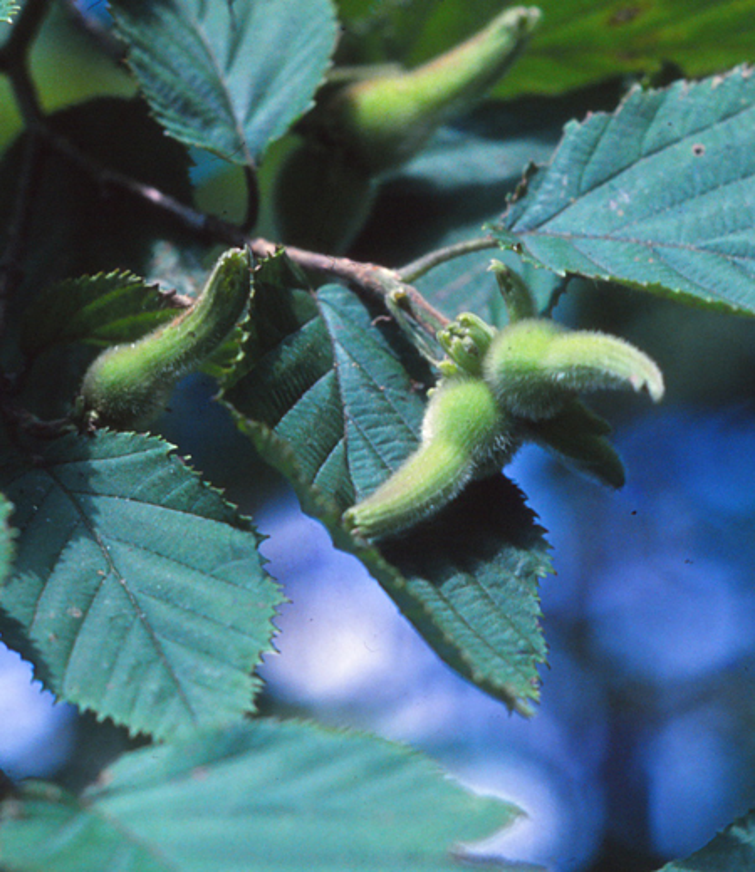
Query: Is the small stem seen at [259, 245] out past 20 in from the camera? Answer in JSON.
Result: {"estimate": false}
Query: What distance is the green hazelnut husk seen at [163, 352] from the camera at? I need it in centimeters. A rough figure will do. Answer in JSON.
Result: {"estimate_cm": 23}
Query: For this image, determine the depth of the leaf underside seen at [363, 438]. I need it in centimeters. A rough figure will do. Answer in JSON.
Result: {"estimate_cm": 24}
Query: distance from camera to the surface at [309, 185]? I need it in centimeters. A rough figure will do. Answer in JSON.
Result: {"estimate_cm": 30}
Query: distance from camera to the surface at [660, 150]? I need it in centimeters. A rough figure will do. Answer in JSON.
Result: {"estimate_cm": 26}
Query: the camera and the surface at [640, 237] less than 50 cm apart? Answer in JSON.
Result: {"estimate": true}
